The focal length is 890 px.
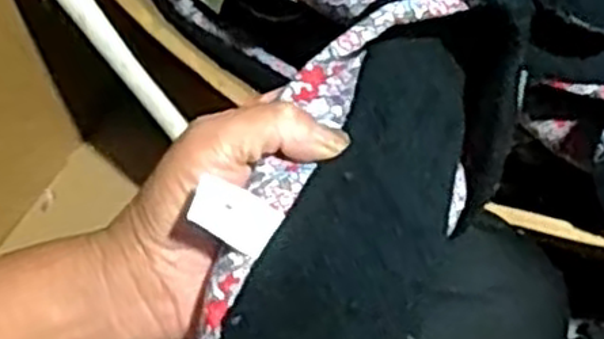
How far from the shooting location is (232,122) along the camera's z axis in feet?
1.175

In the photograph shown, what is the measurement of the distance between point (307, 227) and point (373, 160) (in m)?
0.044

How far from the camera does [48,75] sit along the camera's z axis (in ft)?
2.895

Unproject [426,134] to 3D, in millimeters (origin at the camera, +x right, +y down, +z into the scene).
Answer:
(57, -16, 400)

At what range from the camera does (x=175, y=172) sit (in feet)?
1.162

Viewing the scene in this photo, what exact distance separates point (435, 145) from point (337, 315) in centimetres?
9.8

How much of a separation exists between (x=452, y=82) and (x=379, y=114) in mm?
53

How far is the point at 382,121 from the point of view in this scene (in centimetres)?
38.1

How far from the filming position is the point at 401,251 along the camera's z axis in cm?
37.5

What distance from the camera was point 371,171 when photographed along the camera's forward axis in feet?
1.215

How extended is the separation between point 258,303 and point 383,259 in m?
0.060

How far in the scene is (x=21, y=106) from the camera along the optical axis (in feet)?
2.869

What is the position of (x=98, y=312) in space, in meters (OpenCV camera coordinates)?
(-0.080, 0.057, 0.366)

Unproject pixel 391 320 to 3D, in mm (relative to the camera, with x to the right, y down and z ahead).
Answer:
(38, 63, 369)

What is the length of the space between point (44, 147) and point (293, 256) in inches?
24.24

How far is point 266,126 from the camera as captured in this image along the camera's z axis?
0.358m

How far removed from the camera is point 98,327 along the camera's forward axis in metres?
0.368

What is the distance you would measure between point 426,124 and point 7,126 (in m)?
0.574
